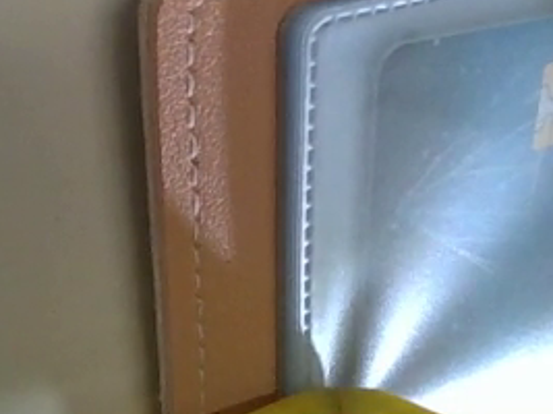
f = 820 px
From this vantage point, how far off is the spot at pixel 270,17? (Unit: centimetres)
About 7.2 centimetres.
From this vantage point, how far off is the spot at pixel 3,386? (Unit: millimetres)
Somewhere near 78 millimetres.
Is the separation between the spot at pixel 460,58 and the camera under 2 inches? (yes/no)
No
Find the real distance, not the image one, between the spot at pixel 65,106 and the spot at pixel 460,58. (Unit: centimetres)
Best guess: 4.1 centimetres.
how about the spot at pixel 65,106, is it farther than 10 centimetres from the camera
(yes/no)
No
